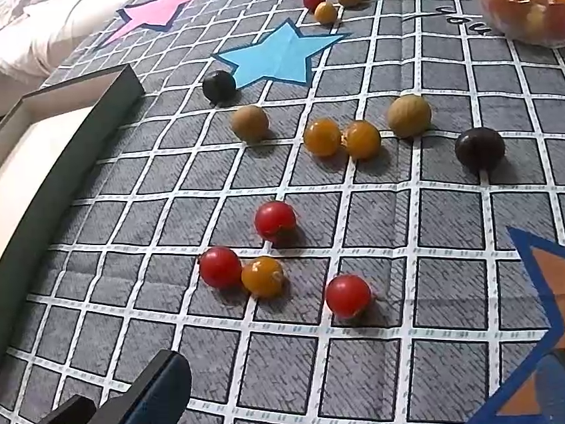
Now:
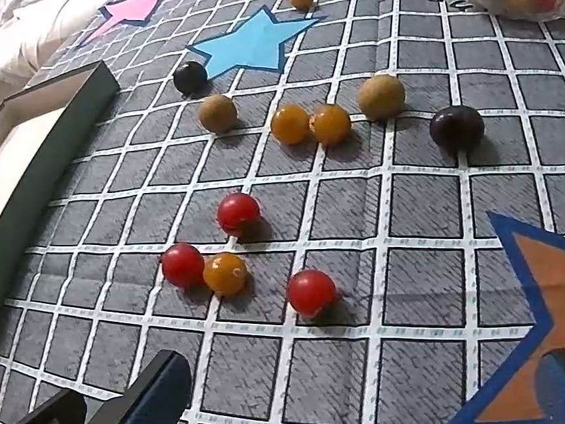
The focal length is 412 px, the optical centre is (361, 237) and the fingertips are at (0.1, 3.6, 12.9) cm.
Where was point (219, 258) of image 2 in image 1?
[259, 262]
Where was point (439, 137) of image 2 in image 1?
[463, 156]
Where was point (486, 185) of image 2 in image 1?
[506, 202]
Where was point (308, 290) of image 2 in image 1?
[346, 293]
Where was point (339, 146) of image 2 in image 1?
[369, 160]
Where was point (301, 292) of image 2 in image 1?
[339, 295]
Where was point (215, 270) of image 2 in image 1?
[254, 273]
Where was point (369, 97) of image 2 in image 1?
[398, 116]
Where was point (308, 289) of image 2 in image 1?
[346, 292]
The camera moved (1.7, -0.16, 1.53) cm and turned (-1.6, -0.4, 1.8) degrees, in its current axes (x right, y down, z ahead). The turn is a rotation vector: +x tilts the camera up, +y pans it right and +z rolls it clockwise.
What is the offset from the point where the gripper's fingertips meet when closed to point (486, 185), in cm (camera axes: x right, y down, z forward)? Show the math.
Match in image 1: (506, 202)
Lens distortion: too large to triangulate
Depth by eye ≈ 19.6 cm
Right of the camera ≈ 6.2 cm
Down from the camera ≈ -2.6 cm
Offset = (right, down, depth) - fingertips = (6.2, -2.6, 19.6) - (0.1, 3.6, 12.9) = (6.1, -6.2, 6.7) cm
If I closed now, would that point be between the fingertips? no
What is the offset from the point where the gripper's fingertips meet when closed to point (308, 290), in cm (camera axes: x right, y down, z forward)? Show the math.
Match in image 1: (346, 293)
Lens distortion: small
Corrected for the turn = (346, 293) rotated by (1.6, 0.4, -1.8) degrees = (351, 282)
Disparity in x = 351 - 308 = 43 px
Pixels from centre = 351 - 361 = -10 px
Depth = (focal length · move right - pixels from centre · move ahead) / disparity = (412 · 1.7 - (-10) · 1.53) / 43 = (700.4 - (-15.3)) / 43 = 715.7 / 43 = 16.6 cm
Right of the camera = (x - centre x) · depth / focal length = (308 - 361) · 16.6 / 412 = -2.1 cm
Down from the camera = (y - centre y) · depth / focal length = (290 - 237) · 16.6 / 412 = 2.1 cm
Offset = (right, down, depth) - fingertips = (-2.1, 2.1, 16.6) - (0.1, 3.6, 12.9) = (-2.2, -1.5, 3.7) cm
If I closed now, would that point be between the fingertips? no
